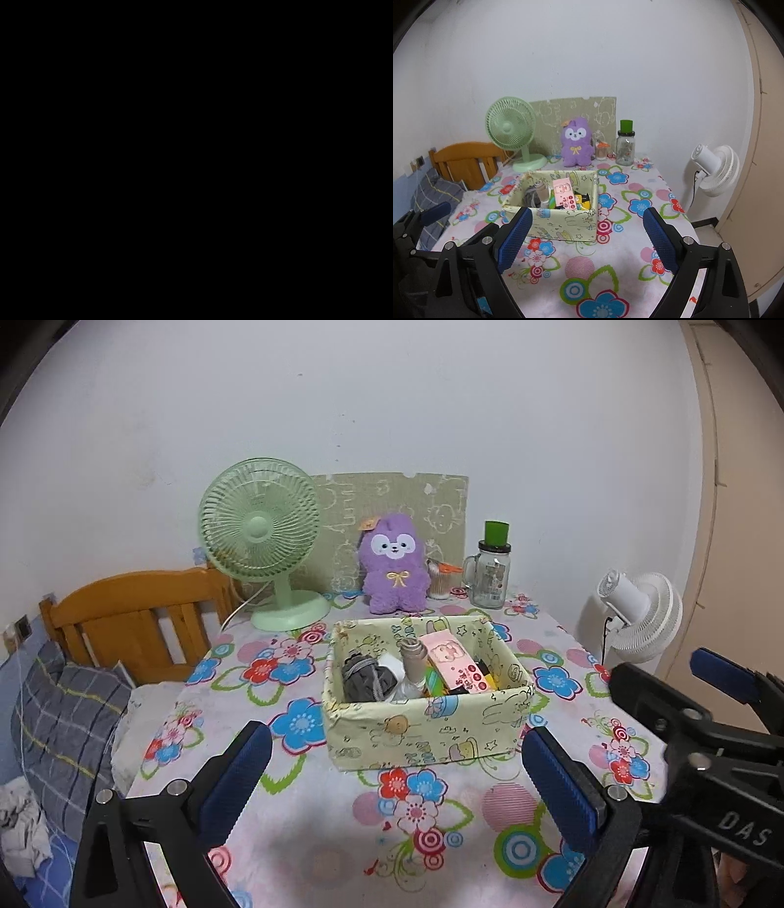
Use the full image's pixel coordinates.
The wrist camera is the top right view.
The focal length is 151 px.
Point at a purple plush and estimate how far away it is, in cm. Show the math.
Pixel: (576, 144)
Edges: (561, 142), (591, 141)
Size in the image = sqrt((591 - 561)^2 + (142 - 141)^2) = 30 px
True size ≈ 12.8 cm
Distance from the camera = focal length * true size / size in the image = 151 * 12.8 / 30 = 64.4 cm
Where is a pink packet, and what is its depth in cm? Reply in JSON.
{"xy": [564, 193], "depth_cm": 31.5}
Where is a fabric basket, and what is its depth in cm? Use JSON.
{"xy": [562, 225], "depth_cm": 27.7}
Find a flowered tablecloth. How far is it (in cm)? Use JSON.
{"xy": [613, 257], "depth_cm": 26.5}
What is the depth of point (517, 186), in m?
0.344
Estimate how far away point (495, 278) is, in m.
0.043
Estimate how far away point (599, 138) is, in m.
0.733
